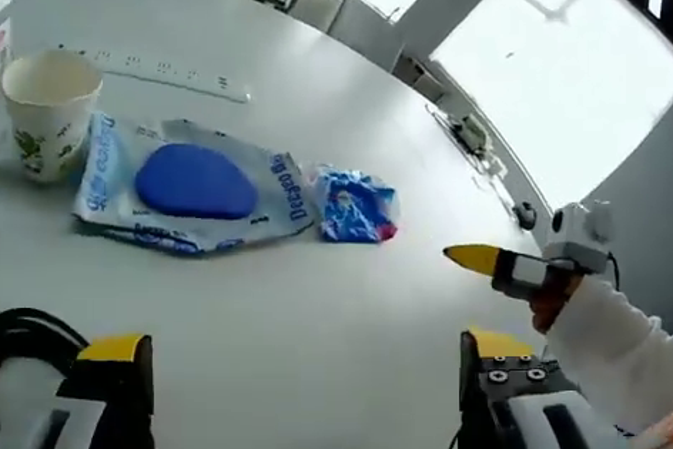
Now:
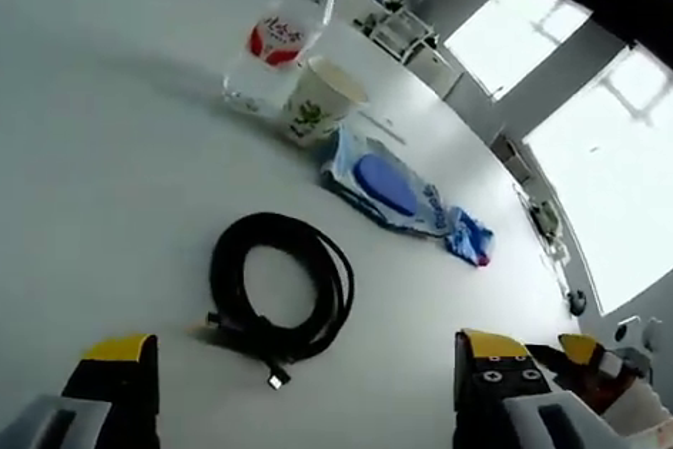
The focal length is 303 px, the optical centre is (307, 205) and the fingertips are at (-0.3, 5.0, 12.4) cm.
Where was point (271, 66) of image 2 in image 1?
out of view
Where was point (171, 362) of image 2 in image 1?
out of view
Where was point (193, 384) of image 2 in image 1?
out of view
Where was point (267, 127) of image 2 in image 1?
[8, 173]
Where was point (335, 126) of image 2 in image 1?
[72, 140]
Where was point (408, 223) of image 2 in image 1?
[234, 235]
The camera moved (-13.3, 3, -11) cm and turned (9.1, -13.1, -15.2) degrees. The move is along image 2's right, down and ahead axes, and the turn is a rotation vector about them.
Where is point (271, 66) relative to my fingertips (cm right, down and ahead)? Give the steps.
Same point in image 1: out of view, so can't triangulate
Estimated depth ≈ 24.7 cm
Right of the camera ≈ -3.1 cm
Down from the camera ≈ -12.3 cm
From the fingertips = (right, down, depth) − fingertips = (-3.1, -12.3, 24.7) − (-0.3, 5.0, 12.4) = (-2.8, -17.3, 12.3) cm
Between the fingers? no
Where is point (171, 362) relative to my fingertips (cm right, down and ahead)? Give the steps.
Same point in image 1: out of view, so can't triangulate
Estimated depth ≈ 14.0 cm
Right of the camera ≈ -7.6 cm
Down from the camera ≈ 8.8 cm
From the fingertips = (right, down, depth) − fingertips = (-7.6, 8.8, 14.0) − (-0.3, 5.0, 12.4) = (-7.3, 3.8, 1.6) cm
Between the fingers? no
